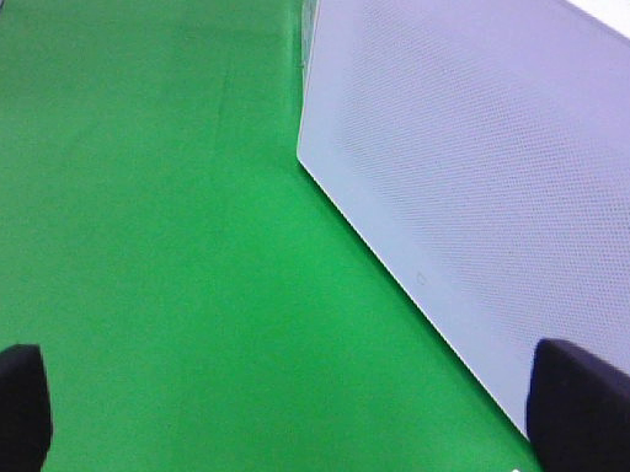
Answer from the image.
the white microwave door at (479, 170) distance to camera	35.1 cm
the point at (321, 193) distance to camera	53.1 cm
the green cloth worktop at (148, 207) distance to camera	49.9 cm
